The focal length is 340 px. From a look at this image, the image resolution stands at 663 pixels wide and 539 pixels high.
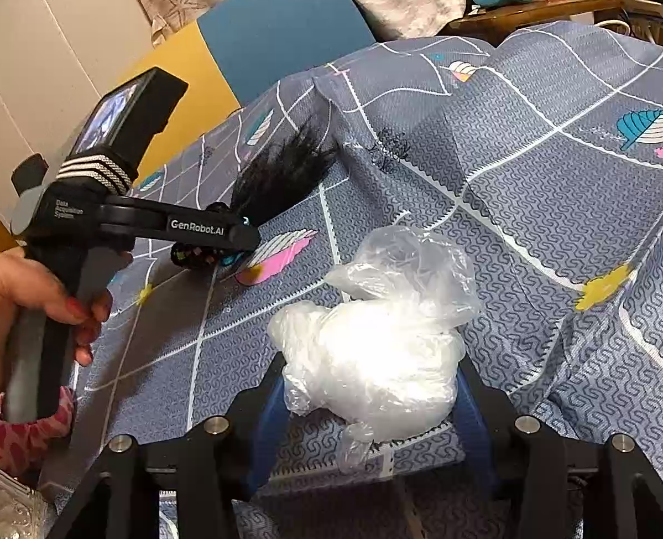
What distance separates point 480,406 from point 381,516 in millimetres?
50

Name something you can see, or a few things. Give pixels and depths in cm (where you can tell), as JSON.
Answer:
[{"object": "hairpiece", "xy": [284, 174], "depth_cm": 26.5}, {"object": "sheet", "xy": [621, 191], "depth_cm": 12.3}, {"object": "crumpled clear plastic bag", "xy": [378, 341]}]

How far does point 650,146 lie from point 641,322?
0.468ft

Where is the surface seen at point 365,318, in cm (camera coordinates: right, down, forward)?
(1.1, 1.6, 10.7)

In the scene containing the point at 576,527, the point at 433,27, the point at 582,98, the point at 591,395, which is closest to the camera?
the point at 576,527

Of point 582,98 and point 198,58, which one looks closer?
point 582,98

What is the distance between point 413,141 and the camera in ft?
0.726

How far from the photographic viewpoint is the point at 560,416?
81 mm

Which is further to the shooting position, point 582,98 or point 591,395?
point 582,98

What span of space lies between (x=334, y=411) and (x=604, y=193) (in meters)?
0.162

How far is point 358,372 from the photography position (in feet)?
0.322

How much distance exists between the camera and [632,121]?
15.2 cm

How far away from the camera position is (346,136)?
0.272 metres

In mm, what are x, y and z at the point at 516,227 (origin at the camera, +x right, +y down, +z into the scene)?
(85, -20, 141)

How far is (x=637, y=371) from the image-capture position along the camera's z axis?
0.235 feet

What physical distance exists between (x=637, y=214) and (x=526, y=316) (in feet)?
0.260

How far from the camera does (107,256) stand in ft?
0.548

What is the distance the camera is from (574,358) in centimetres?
8.7
